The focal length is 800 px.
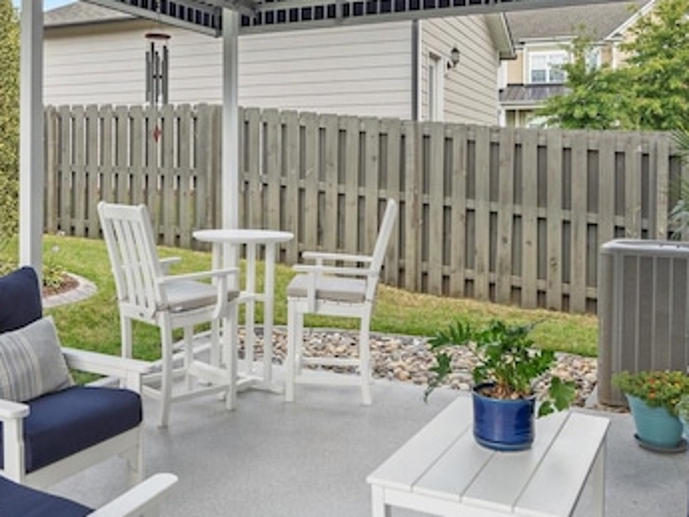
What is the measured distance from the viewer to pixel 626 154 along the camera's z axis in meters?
6.82

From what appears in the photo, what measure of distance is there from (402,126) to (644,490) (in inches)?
182

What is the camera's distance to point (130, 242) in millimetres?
4358

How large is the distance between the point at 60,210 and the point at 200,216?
6.26ft

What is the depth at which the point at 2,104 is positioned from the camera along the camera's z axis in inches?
252

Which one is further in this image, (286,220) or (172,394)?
(286,220)

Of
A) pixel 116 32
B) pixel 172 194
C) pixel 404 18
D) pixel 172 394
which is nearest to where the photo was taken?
pixel 172 394

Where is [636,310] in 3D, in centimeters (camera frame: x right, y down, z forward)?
(166, 28, 478)

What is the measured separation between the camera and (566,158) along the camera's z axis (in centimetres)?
706

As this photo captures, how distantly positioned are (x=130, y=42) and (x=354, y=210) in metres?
4.83

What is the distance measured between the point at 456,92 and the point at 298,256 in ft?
13.4

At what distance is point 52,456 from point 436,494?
4.54 ft

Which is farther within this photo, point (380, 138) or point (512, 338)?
point (380, 138)

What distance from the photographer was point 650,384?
13.8 ft

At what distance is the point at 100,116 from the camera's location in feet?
28.7

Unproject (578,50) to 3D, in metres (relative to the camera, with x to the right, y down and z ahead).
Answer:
(4.26, -3.82, 14.71)

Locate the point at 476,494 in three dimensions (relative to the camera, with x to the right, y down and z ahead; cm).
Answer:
(38, 69, 248)

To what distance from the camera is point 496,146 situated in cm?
734

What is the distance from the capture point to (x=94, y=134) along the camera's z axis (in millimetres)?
8770

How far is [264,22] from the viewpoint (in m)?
6.20

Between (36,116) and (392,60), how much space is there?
17.8 ft

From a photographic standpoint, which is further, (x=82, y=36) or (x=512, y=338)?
(x=82, y=36)

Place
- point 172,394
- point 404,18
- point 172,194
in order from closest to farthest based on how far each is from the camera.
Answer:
point 172,394 < point 404,18 < point 172,194
